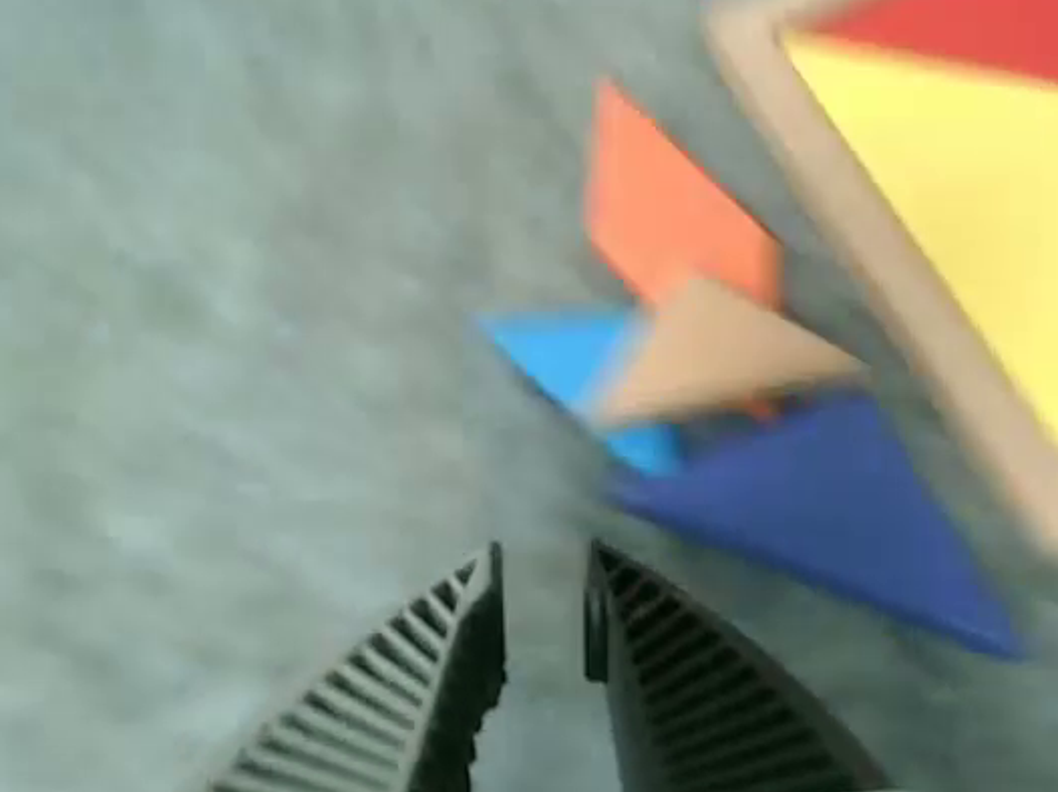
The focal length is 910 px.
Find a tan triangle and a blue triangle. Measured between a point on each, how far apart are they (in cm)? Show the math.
Tan triangle: at (715, 348), depth ≈ 15.8 cm
Blue triangle: at (817, 497), depth ≈ 14.8 cm
Offset in the image plane ≈ 2.9 cm
Depth offset = 15.8 - 14.8 = 1.0 cm
Total distance = √(offset in the image plane² + depth offset²) = √(2.9² + 1.0²) = 3.1 cm
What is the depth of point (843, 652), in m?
0.147
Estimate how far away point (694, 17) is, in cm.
18.4
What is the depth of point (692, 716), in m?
0.093
